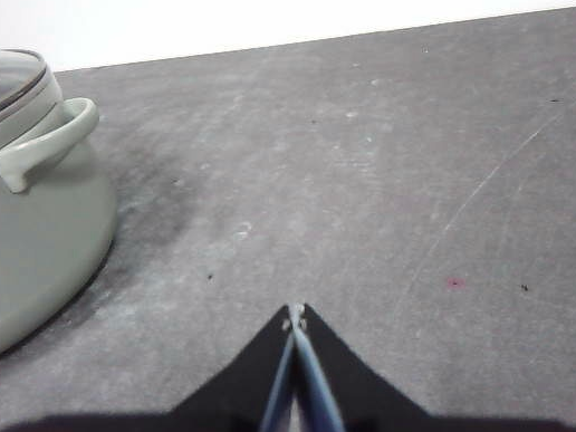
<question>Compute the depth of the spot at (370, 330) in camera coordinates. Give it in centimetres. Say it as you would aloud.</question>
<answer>Twenty-eight centimetres</answer>
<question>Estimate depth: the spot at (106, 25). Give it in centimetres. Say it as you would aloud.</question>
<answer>Eighty-two centimetres</answer>
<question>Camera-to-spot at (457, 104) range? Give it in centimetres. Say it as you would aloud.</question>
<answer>Forty-nine centimetres</answer>
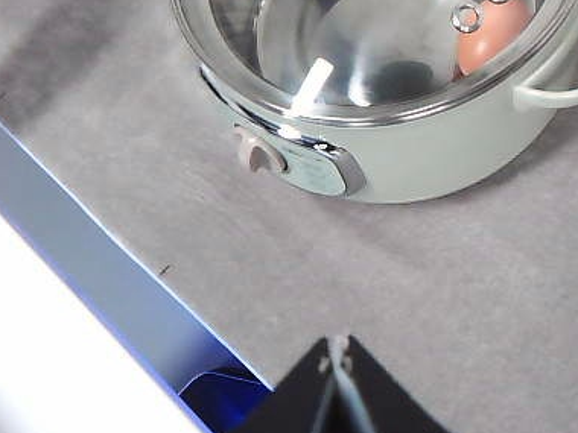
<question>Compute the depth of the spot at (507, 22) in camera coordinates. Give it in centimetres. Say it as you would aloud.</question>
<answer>Forty-three centimetres</answer>
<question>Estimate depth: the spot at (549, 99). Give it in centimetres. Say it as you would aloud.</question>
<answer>Thirty-five centimetres</answer>
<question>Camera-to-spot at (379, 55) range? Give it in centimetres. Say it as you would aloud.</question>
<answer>Fifty centimetres</answer>
